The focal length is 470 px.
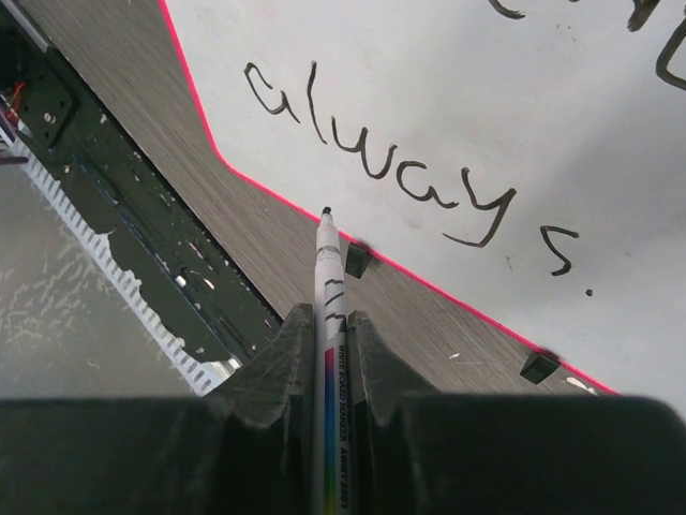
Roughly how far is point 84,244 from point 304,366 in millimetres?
476

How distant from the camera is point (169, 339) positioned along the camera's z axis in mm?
461

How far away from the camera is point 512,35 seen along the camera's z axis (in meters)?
0.16

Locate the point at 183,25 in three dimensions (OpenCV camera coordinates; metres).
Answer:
(-0.092, -0.134, 0.268)

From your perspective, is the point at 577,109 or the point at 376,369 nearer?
the point at 376,369

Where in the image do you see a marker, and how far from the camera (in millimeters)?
[328, 274], 155 millimeters

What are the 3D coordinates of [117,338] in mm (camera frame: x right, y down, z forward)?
(-240, 86, 491)

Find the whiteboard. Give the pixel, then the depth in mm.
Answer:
(644,215), 175 mm

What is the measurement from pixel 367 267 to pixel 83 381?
0.38 meters

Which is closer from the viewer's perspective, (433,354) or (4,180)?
(433,354)

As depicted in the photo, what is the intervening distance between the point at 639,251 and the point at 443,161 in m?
0.09

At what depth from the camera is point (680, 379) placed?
0.747 feet

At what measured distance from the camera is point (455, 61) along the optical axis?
0.18 meters

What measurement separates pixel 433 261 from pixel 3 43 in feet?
1.57

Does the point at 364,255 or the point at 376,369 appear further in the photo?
the point at 364,255

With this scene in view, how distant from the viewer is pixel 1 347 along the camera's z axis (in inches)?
22.82

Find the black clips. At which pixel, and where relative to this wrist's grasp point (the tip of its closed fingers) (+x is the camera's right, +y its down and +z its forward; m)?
(356, 259), offset (0.013, -0.019, 0.182)

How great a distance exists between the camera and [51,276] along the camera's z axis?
1.702ft

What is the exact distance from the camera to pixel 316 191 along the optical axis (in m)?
0.32

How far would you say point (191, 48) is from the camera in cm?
28.0
